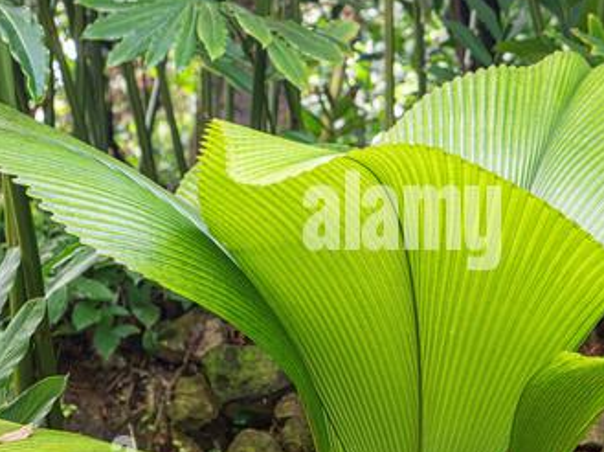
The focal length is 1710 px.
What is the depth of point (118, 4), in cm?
426.8
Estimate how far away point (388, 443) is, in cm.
315.5
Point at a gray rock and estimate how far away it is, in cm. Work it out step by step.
Pixel: (243, 373)
Edge pixels: (202, 364), (287, 383)
Apparent span = √((287 − 202)² + (383 − 364)²) = 87 px
Actual span ≈ 24.9 cm
Depth = focal length × actual span ÷ apparent span = 1710 × 24.9 ÷ 87 = 489.4 cm
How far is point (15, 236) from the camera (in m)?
3.903
